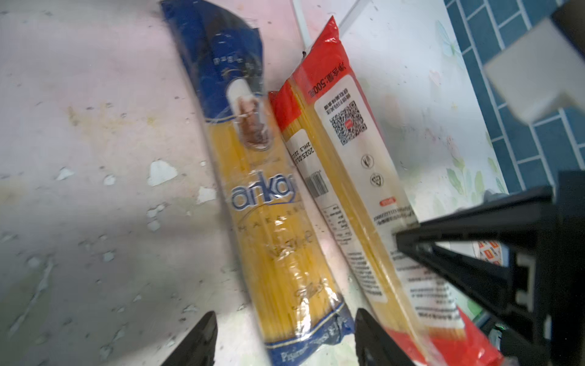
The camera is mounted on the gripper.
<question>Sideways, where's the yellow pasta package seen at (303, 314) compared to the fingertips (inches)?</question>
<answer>0.5in right.</answer>
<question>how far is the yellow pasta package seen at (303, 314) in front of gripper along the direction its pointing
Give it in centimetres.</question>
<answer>Approximately 3.1cm.</answer>
